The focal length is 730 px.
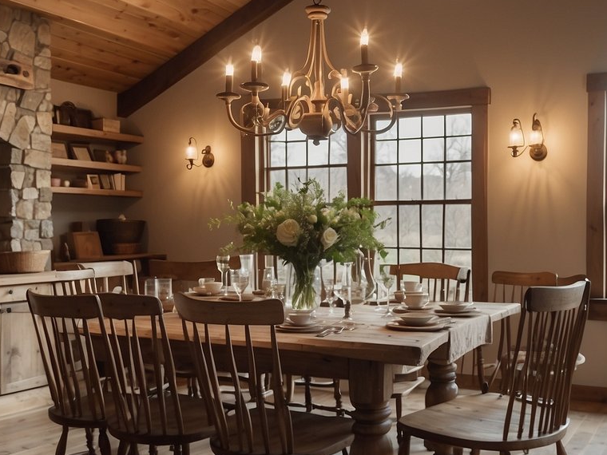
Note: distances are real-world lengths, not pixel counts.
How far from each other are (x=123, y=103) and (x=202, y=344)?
468cm

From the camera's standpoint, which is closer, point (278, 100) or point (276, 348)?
point (276, 348)

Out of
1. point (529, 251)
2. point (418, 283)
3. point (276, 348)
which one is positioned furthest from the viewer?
point (529, 251)

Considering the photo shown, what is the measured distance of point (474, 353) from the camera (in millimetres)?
5162

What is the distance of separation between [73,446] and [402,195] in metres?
3.12

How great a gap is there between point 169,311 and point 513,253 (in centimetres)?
285

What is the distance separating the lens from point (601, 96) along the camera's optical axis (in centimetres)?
506

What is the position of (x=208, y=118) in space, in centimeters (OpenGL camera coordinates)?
(-85, 98, -663)

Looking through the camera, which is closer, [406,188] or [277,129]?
[277,129]

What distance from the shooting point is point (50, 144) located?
19.1 feet

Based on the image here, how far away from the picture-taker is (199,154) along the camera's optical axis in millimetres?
6693

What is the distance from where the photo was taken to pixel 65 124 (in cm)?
636

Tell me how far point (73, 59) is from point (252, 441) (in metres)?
4.61

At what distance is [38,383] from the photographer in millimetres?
4978

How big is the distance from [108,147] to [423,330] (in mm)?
4764

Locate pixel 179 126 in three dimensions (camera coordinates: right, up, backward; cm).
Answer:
(-114, 93, -678)

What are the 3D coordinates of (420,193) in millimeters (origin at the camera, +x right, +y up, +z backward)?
(932, 269, -5810)

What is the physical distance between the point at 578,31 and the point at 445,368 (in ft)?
9.84

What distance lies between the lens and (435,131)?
5747mm

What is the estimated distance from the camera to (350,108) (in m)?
3.72

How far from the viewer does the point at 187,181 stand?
675 cm

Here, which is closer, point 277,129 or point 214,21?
point 277,129

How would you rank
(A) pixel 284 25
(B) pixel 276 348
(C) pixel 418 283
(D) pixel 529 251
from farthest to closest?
(A) pixel 284 25 → (D) pixel 529 251 → (C) pixel 418 283 → (B) pixel 276 348
